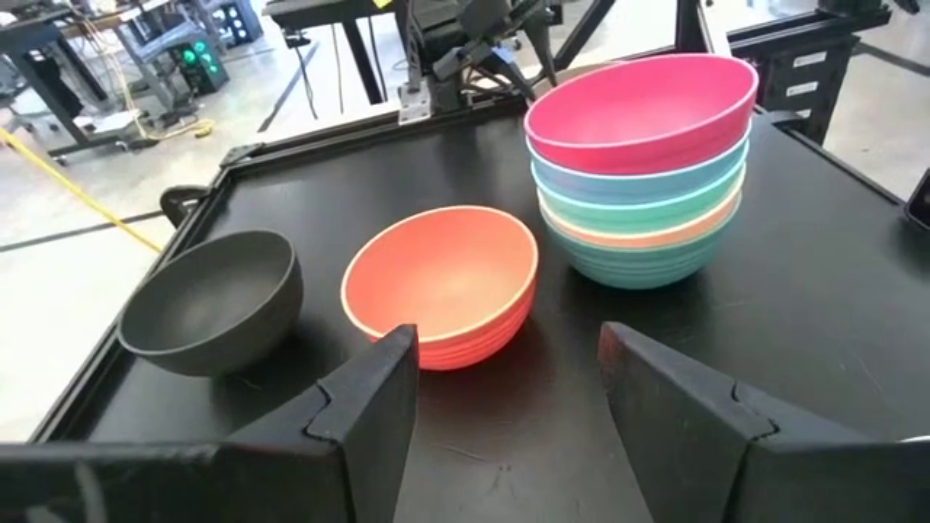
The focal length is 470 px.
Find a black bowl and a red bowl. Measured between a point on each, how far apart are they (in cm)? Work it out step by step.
Black bowl: at (220, 304), depth ≈ 44.6 cm
Red bowl: at (443, 284), depth ≈ 41.5 cm
Gap in the image plane ≈ 21.6 cm
Depth gap = 44.6 - 41.5 = 3.1 cm
Total distance = sqrt(gap in the image plane^2 + depth gap^2) = sqrt(21.6^2 + 3.1^2) = 21.8 cm
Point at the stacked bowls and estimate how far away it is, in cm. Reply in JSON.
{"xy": [647, 167], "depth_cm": 28.1}
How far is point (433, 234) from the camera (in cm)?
41.5
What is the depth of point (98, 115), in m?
4.051
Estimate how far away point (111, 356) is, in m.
0.465
